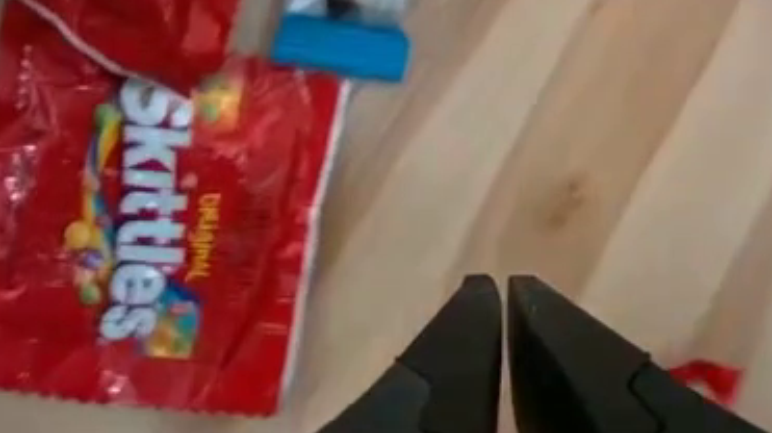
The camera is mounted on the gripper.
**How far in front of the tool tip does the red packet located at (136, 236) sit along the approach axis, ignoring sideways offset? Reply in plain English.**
About 4.1 centimetres along the axis.

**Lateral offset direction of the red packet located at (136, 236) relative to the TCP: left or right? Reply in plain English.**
The answer is left.

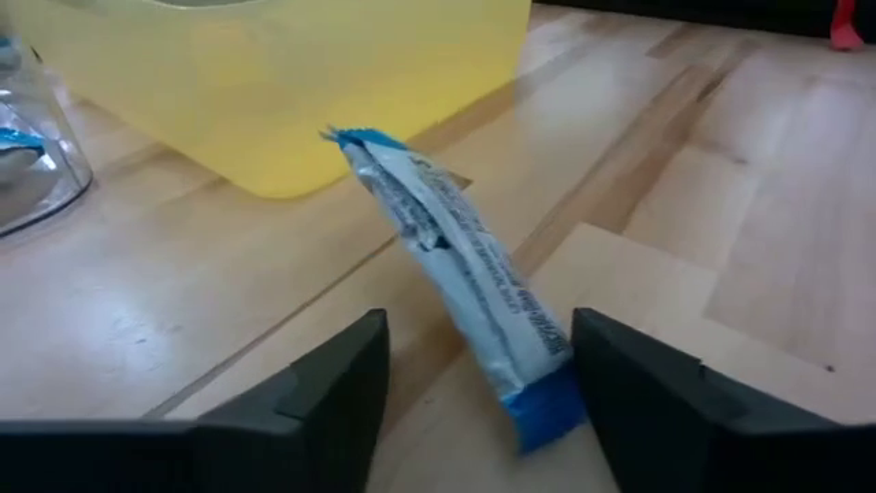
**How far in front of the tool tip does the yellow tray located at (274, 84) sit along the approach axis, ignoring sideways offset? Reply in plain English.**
About 4.3 centimetres along the axis.

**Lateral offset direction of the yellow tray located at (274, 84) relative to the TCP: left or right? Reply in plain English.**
The answer is left.

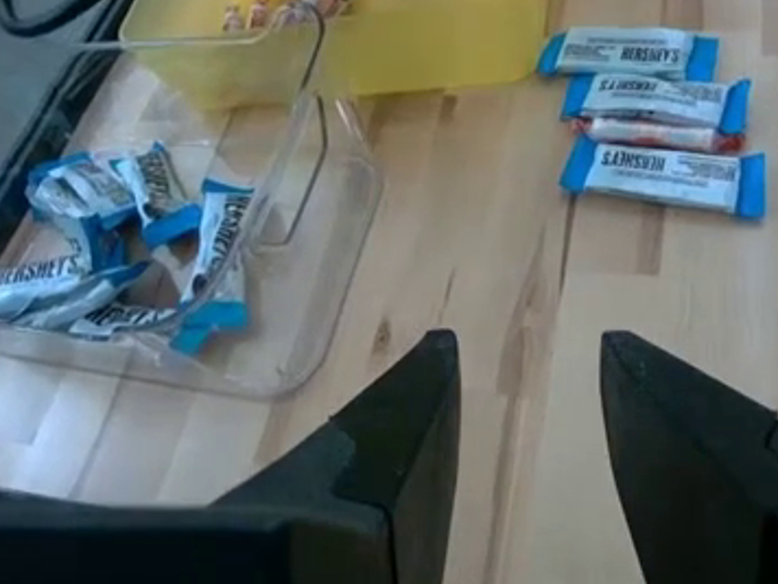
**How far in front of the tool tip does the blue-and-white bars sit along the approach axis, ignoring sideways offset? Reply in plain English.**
About 23.7 centimetres along the axis.

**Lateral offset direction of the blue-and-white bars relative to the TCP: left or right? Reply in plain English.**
The answer is right.

